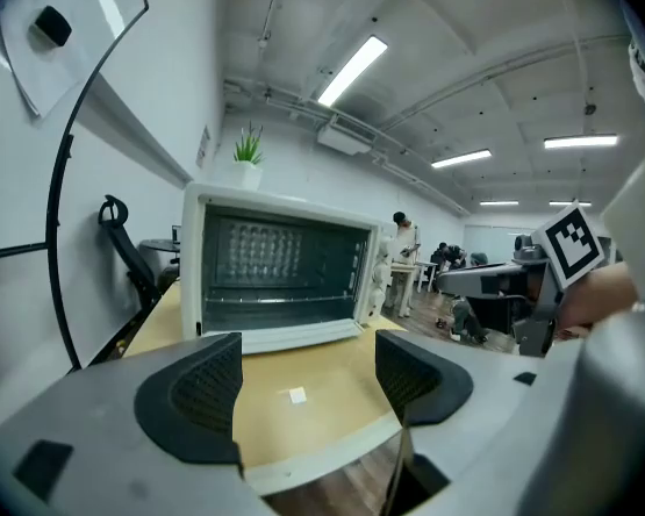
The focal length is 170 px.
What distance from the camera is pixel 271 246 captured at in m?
0.483

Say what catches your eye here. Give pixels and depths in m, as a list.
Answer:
- oven [278,271]: 0.511 m

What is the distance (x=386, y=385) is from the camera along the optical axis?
70 millimetres

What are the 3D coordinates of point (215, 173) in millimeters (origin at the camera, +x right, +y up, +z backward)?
(-1823, 1441, -2507)

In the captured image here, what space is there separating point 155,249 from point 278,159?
8.796 feet

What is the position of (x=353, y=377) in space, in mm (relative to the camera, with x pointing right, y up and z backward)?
(54, -197, -261)

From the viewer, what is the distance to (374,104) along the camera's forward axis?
2.343 m

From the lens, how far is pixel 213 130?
77.45 inches

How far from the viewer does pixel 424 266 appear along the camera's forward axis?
391.7 centimetres

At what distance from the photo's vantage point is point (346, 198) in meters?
3.582

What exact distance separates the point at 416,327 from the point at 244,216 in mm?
2592

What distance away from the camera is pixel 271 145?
109.76 inches

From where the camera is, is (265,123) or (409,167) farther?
(409,167)

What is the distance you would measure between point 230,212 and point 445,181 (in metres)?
6.114

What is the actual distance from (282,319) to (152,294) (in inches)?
37.13

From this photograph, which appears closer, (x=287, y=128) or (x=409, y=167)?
(x=287, y=128)

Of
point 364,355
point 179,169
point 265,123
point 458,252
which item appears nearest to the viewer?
point 364,355

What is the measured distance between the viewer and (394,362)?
68mm
